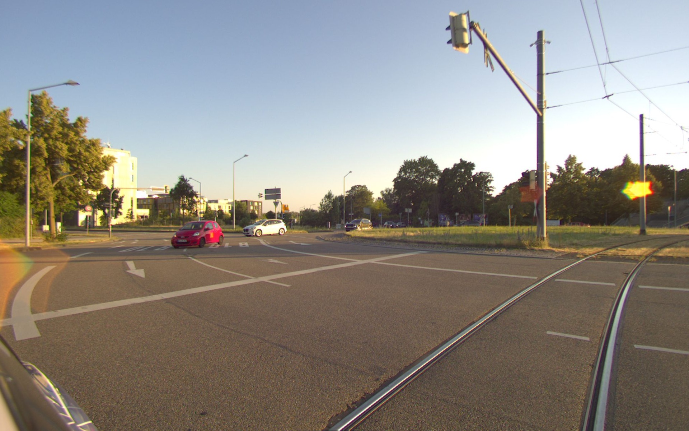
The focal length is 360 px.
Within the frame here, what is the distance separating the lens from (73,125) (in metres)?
26.9

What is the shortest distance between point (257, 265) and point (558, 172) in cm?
7019

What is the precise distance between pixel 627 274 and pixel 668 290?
1678mm

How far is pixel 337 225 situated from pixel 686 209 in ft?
250

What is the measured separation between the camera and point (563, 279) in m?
7.54

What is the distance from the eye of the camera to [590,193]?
204 ft

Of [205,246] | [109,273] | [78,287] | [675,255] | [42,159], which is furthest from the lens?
[42,159]

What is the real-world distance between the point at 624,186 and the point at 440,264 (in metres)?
67.7

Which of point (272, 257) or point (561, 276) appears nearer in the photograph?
point (561, 276)

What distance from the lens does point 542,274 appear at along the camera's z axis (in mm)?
8179

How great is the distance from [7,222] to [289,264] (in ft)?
130

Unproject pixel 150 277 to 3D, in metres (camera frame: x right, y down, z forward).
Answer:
(-4.69, 1.52, 8.88)

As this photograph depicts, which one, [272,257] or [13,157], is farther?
[13,157]

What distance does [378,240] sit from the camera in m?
20.7

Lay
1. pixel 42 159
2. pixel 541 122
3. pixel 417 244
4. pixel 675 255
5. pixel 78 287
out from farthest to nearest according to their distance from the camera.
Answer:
pixel 42 159, pixel 417 244, pixel 541 122, pixel 675 255, pixel 78 287

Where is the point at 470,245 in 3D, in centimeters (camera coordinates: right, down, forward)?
(574, 131, 1565)

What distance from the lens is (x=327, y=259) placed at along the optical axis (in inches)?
476

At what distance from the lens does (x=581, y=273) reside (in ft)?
27.0

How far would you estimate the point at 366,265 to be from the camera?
10382 mm

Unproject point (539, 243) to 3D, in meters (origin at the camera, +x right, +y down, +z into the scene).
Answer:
(7.99, 1.14, 14.29)

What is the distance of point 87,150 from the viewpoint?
2725 cm

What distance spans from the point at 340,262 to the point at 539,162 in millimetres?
9432

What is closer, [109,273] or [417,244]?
[109,273]
